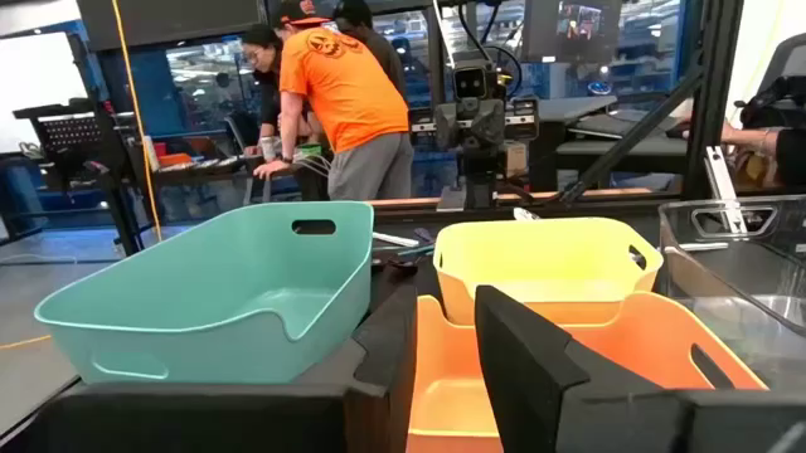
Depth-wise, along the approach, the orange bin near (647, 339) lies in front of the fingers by 16.0 centimetres.
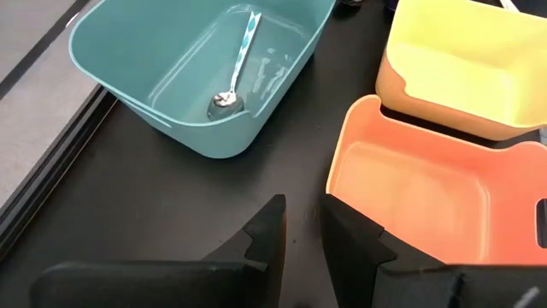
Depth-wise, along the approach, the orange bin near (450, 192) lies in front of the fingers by 19.0 centimetres.
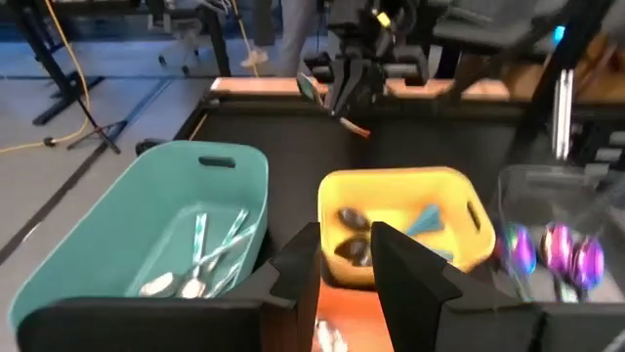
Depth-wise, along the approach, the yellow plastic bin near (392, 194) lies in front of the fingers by 34.3 centimetres.
